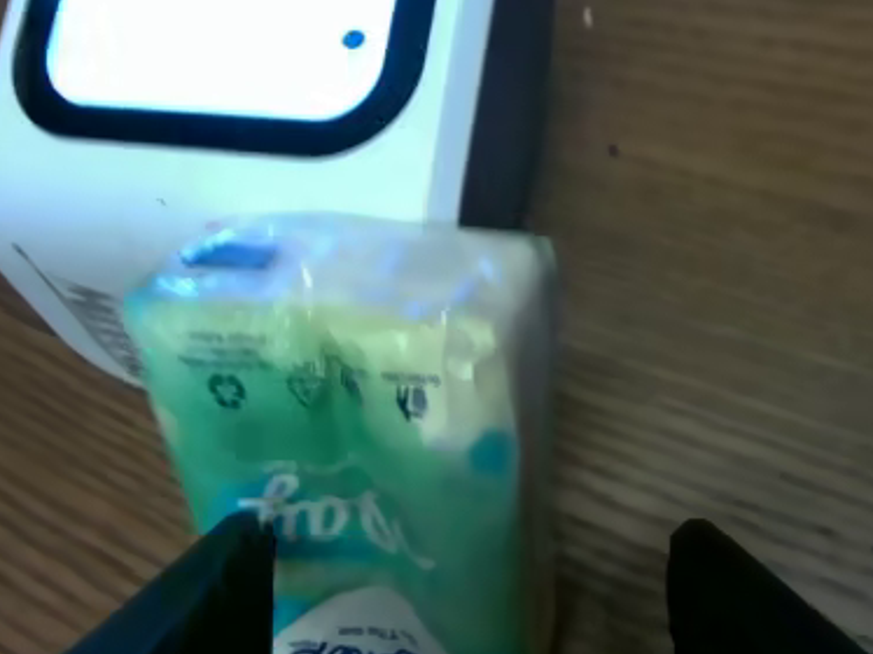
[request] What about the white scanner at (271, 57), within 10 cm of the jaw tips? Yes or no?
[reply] Yes.
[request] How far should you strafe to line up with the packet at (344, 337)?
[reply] Left by 1.6 cm.
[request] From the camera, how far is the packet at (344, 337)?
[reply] 8.2 cm.
